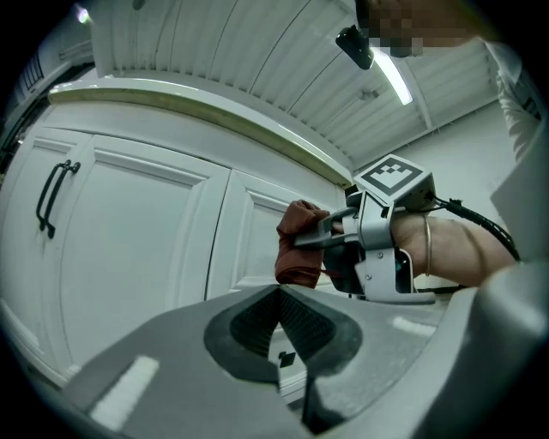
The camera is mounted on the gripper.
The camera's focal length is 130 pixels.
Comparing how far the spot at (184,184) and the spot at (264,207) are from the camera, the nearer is the spot at (184,184).
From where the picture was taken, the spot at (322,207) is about 312 mm away.
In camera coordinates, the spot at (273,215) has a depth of 243 mm.
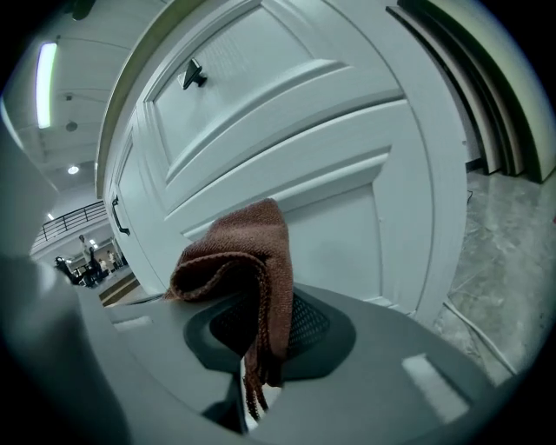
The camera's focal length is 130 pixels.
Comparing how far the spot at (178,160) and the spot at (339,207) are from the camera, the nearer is the spot at (339,207).
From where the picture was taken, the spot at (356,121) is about 70 mm away.
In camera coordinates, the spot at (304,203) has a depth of 103 mm.
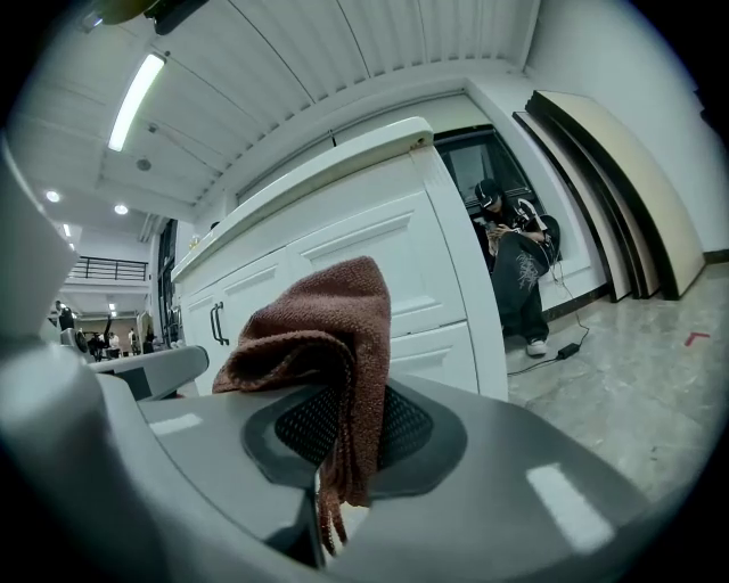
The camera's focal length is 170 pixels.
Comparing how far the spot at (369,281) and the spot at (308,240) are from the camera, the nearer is the spot at (369,281).
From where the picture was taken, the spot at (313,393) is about 71 mm away.
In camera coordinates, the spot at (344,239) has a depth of 302 mm.
